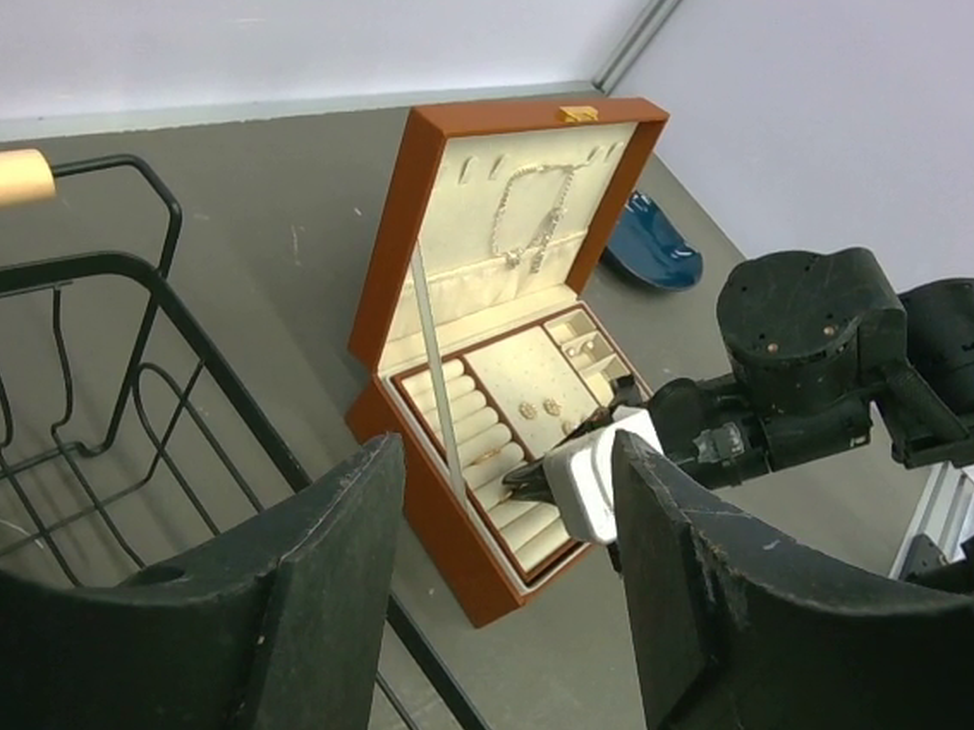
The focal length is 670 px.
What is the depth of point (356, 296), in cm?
54.3
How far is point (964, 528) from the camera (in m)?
0.842
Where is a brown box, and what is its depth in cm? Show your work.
Pixel: (509, 191)
Edges: (457, 598), (525, 102)
Size in pixels = sqrt((525 - 457)**2 + (598 - 102)**2) = 501 px
Physical size ~ 31.4 cm
Distance = focal length * physical size / size in pixels = 670 * 31.4 / 501 = 42.0 cm
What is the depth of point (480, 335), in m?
0.503
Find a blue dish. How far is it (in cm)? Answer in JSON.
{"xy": [650, 251], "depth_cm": 79.2}
